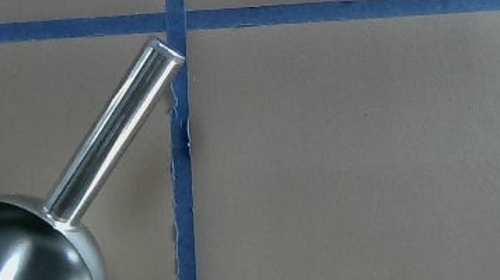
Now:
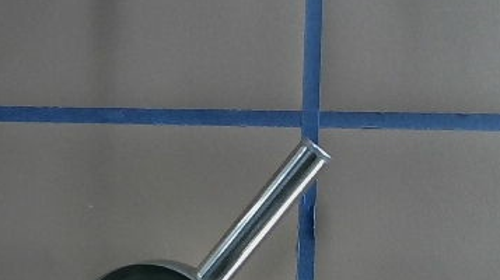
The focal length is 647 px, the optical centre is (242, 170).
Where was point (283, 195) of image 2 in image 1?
[131, 107]
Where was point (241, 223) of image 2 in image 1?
[87, 143]
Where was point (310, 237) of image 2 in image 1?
[185, 156]
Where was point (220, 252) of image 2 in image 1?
[67, 180]
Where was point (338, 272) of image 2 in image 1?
[219, 193]
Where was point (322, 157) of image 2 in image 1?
[173, 59]
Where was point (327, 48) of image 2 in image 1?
out of view
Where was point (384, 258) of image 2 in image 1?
[269, 173]
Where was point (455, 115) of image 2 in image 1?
[339, 3]
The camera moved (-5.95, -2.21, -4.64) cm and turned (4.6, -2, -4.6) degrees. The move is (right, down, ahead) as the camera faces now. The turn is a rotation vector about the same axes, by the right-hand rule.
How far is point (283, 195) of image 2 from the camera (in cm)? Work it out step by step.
In image 1: (131, 107)
Lens distortion: small
With the camera's turn undone = (131, 107) rotated by (-4.6, 2, 4.6) degrees = (158, 152)
Disparity in x = 158 − 283 = -125 px
Pixels from centre = 158 − 242 = -84 px
Depth = (focal length × move right − pixels from centre × move ahead) / disparity = (647 × (-5.95) − (-84) × (-4.64)) / (-125) = (-3849.65 − 389.76) / (-125) = -4239.41 / (-125) = 33.9 cm
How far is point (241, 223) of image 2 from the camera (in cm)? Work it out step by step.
In image 1: (87, 143)
Lens distortion: small
With the camera's turn undone = (87, 143) rotated by (-4.6, 2, 4.6) degrees = (111, 184)
Disparity in x = 111 − 241 = -130 px
Pixels from centre = 111 − 242 = -131 px
Depth = (focal length × move right − pixels from centre × move ahead) / disparity = (647 × (-5.95) − (-131) × (-4.64)) / (-130) = (-3849.65 − 607.84) / (-130) = -4457.49 / (-130) = 34.3 cm
